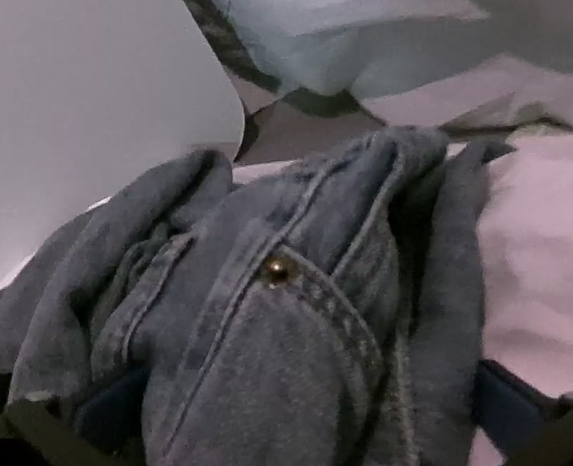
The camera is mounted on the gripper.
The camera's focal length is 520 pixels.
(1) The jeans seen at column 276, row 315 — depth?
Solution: Close to 108 millimetres.
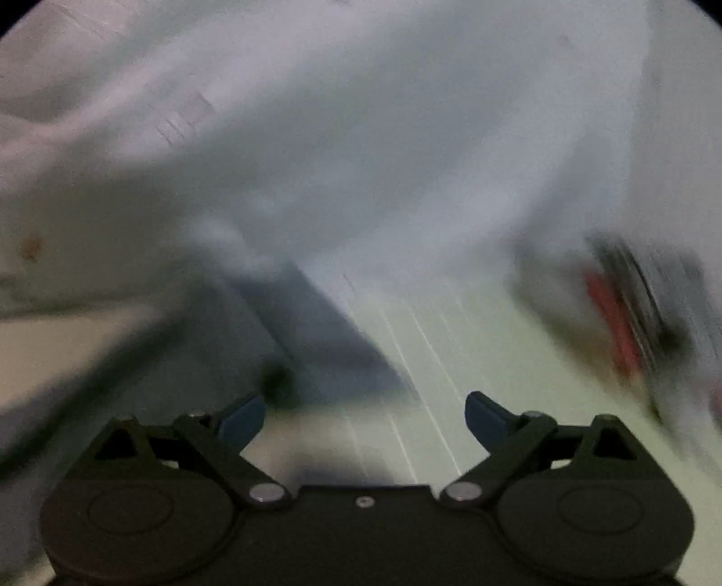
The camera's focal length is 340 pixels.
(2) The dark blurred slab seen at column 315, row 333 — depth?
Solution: Close to 377 millimetres.
